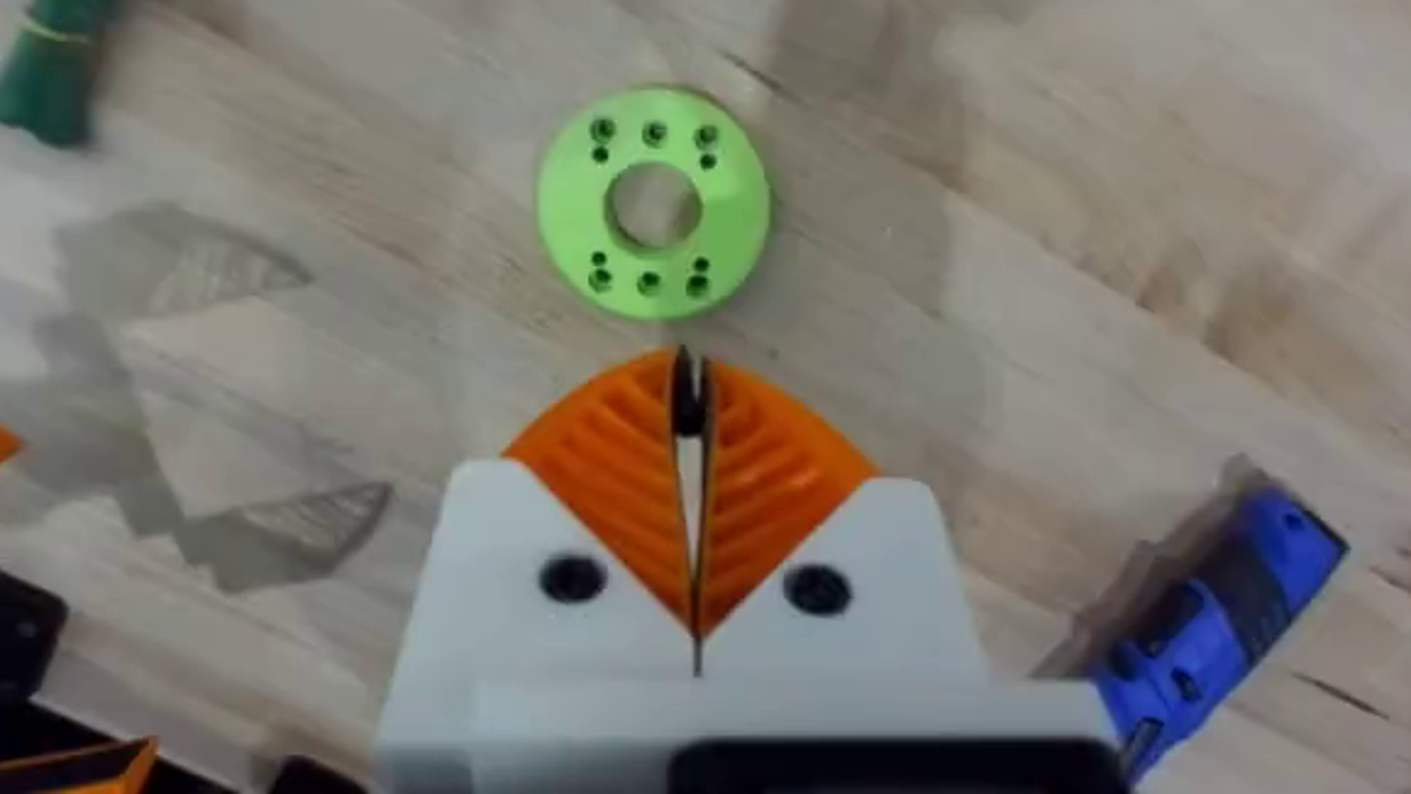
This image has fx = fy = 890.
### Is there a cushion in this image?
nope

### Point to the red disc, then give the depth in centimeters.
There isn't a red disc in this view.

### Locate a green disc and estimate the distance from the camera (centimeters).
(655, 199), 36 centimeters

